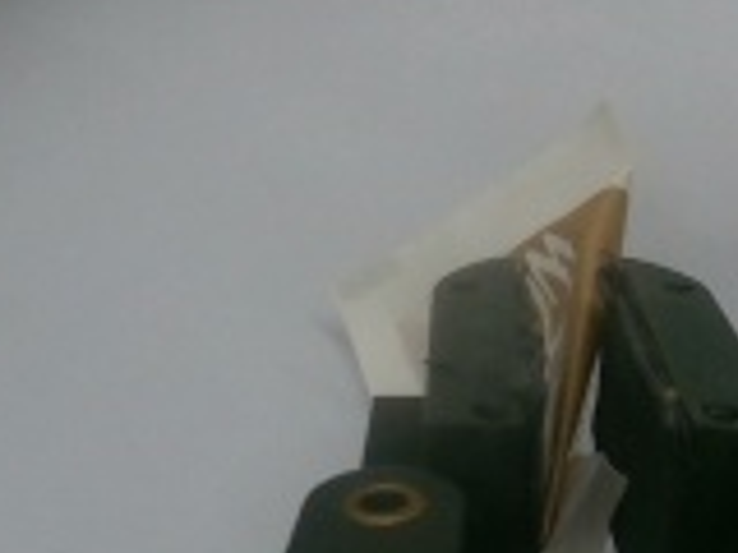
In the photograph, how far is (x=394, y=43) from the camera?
0.599 feet

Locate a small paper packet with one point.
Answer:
(578, 214)

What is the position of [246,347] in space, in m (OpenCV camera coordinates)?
(-0.017, 0.010, 0.150)

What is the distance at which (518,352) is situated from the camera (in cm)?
8.6

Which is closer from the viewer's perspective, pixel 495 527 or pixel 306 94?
pixel 495 527

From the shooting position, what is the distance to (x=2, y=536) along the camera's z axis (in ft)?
0.451

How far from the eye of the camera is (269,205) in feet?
0.539

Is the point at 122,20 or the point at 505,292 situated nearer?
the point at 505,292

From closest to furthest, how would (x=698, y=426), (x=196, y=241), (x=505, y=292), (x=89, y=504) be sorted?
(x=698, y=426) < (x=505, y=292) < (x=89, y=504) < (x=196, y=241)

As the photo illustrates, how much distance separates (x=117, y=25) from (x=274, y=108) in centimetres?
3.9

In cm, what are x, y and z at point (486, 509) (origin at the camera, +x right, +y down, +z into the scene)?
(0.9, 1.8, 7.6)

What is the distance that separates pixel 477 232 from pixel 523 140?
2.6 cm

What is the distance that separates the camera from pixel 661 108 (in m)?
0.167

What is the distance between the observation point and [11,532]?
138 millimetres

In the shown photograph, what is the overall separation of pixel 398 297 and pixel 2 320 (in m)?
0.060

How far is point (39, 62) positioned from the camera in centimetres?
18.9

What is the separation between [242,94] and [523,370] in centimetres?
11.0

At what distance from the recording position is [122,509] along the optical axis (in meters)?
0.138
